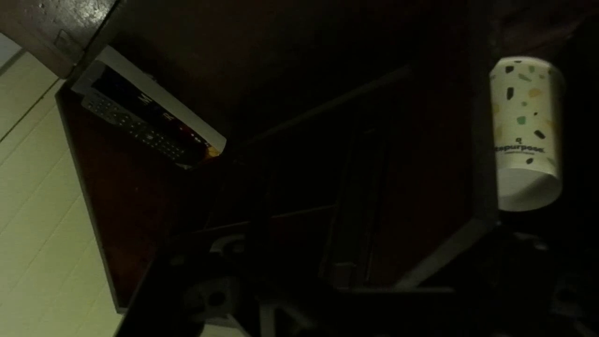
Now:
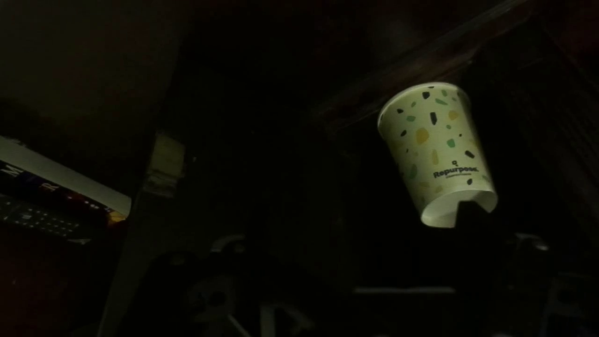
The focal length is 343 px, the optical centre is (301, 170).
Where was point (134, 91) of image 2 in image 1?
[236, 43]
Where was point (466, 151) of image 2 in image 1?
[536, 131]
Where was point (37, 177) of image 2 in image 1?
[161, 107]
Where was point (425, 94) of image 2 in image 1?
[508, 68]
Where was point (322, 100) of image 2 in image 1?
[400, 66]
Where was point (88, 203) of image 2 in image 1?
[193, 136]
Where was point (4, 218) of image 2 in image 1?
[135, 135]
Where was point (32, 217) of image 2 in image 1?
[153, 139]
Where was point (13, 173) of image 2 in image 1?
[145, 101]
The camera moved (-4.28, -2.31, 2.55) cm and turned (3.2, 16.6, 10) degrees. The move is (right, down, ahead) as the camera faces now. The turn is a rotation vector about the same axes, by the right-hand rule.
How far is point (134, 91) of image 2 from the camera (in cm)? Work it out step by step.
Same point in image 1: (236, 43)
Lens distortion: small
With the camera's turn undone = (236, 43) rotated by (-3.2, -16.6, -10) degrees = (104, 75)
Disparity in x = 104 − 134 = -30 px
Pixels from centre = 104 − 301 = -197 px
Depth = (focal length × move right − pixels from centre × move ahead) / disparity = (343 × (-4.28) − (-197) × 2.55) / (-30) = (-1468.04 − (-502.35)) / (-30) = -965.69 / (-30) = 32.2 cm
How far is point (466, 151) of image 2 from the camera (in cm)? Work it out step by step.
Same point in image 1: (536, 131)
Lens distortion: small
With the camera's turn undone = (536, 131) rotated by (-3.2, -16.6, -10) degrees = (404, 127)
Disparity in x = 404 − 466 = -62 px
Pixels from centre = 404 − 301 = 103 px
Depth = (focal length × move right − pixels from centre × move ahead) / disparity = (343 × (-4.28) − 103 × 2.55) / (-62) = (-1468.04 − 262.65) / (-62) = -1730.69 / (-62) = 27.9 cm
